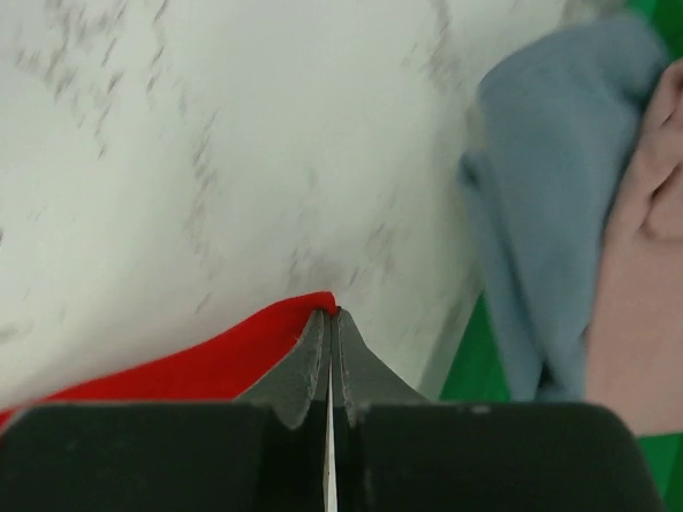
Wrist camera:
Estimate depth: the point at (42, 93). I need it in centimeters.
Approx. 19.9 cm.
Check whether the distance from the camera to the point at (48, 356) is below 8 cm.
No.
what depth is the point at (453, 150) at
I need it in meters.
Approx. 0.275 m.
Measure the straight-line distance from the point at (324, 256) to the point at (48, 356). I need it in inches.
Approx. 5.5 in.
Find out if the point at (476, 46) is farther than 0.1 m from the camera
Yes.
